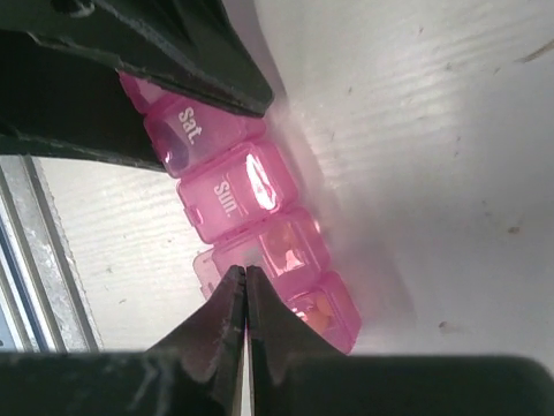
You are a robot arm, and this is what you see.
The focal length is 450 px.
Could you estimate how far the point at x=108, y=287 is from the camera? Answer: The camera is 23.5 cm from the point at x=108, y=287.
So how far away from us is the point at x=294, y=335 in this picture? Answer: It's roughly 8.7 cm from the lens.
Please compute the straight-line distance between the point at x=294, y=335 and the point at x=108, y=287. Answer: Roughly 17.7 cm.
Seen from the camera, which is farther off, the point at x=476, y=368 or the point at x=149, y=88? Answer: The point at x=149, y=88 is further.
Distance from camera: which is greater, the point at x=373, y=216 or the point at x=221, y=77? Answer: The point at x=373, y=216.
What's the depth to the point at x=52, y=53? Answer: 15.6 cm from the camera.
